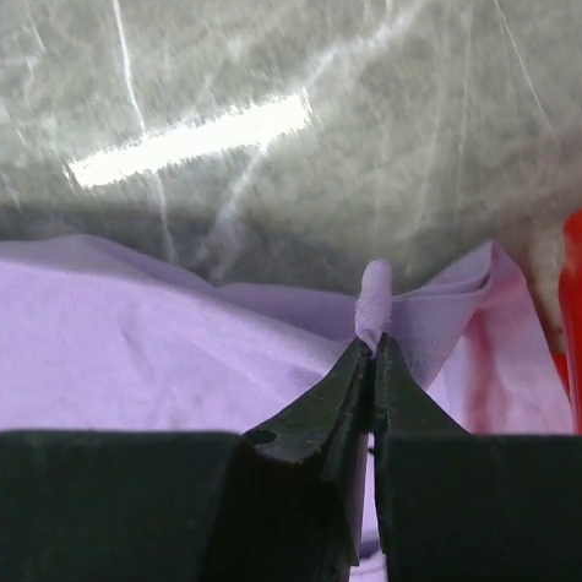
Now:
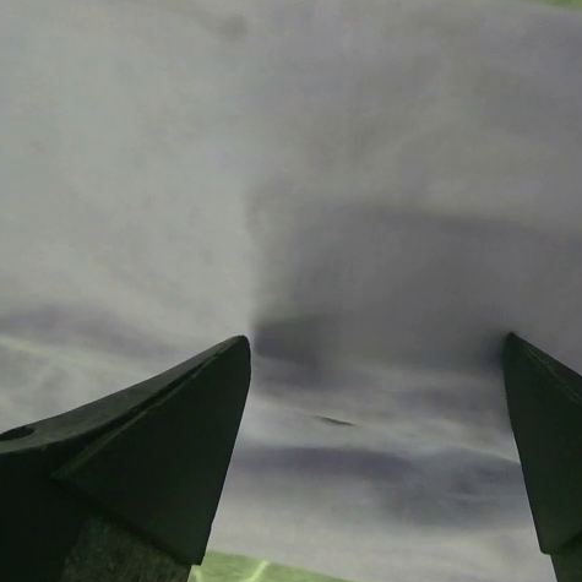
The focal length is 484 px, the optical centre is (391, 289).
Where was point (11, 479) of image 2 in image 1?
on the gripper
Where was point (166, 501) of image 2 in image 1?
on the gripper
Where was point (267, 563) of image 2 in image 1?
out of view
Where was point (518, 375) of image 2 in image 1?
on the gripper
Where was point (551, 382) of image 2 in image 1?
on the gripper
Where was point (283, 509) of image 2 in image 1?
out of view
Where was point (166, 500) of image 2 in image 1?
on the gripper
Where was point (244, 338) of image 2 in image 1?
on the gripper
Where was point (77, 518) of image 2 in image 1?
on the gripper
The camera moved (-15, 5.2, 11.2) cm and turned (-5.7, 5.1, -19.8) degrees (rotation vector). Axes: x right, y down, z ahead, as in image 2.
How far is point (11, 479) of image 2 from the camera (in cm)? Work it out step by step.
In image 1: it moves with the camera, so can't triangulate
Estimated depth: about 5.7 cm
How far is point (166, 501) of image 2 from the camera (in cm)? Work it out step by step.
In image 1: it moves with the camera, so can't triangulate
Estimated depth: about 9.4 cm
